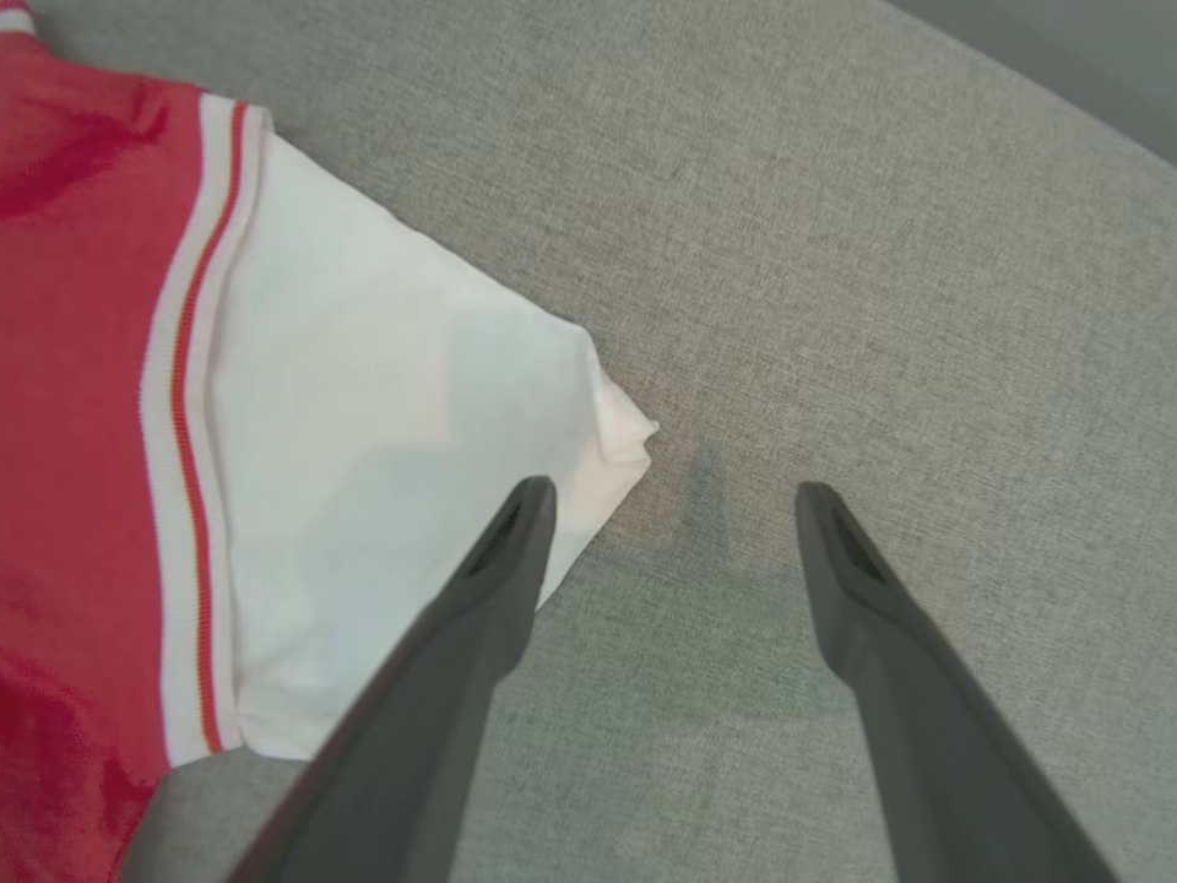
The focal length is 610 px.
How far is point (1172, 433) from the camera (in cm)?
18.8
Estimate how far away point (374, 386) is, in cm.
14.8
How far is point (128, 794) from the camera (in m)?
0.145
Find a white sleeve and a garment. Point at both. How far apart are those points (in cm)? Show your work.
White sleeve: pixel (410, 390), depth: about 14.9 cm
Garment: pixel (218, 402), depth: about 14.3 cm
Gap in the image plane: about 4.4 cm
Depth gap = 14.9 - 14.3 = 0.6 cm
Distance = sqrt(gap in the image plane^2 + depth gap^2) = sqrt(4.4^2 + 0.6^2) = 4.4 cm
